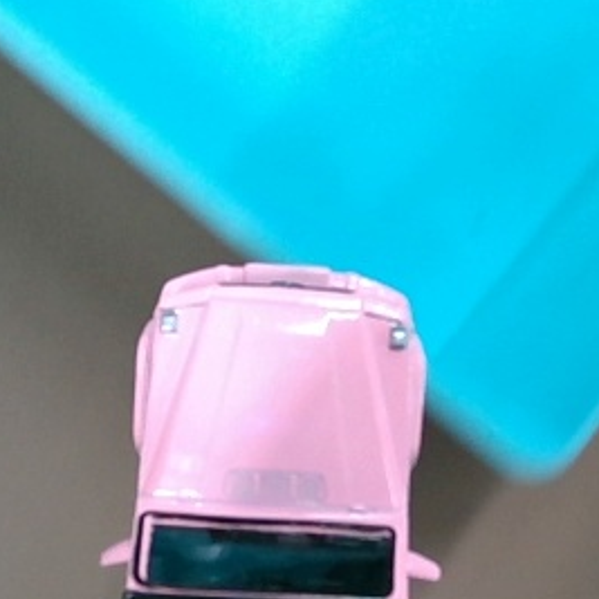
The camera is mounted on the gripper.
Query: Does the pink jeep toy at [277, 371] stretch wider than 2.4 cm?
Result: yes
